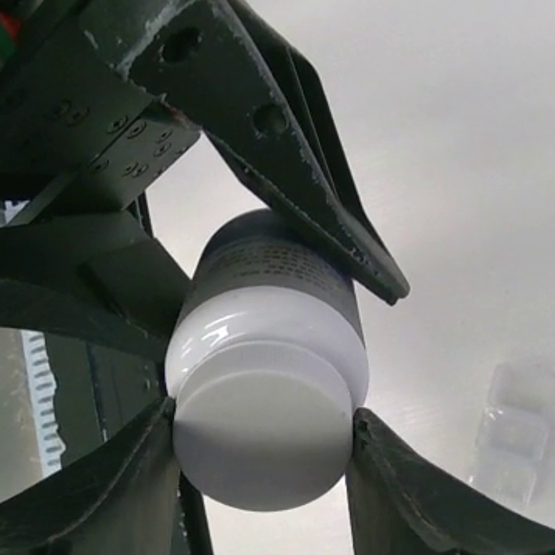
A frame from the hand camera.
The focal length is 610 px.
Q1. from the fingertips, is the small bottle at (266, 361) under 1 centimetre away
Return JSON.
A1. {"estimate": false}

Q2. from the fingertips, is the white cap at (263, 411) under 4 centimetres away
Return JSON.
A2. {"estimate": true}

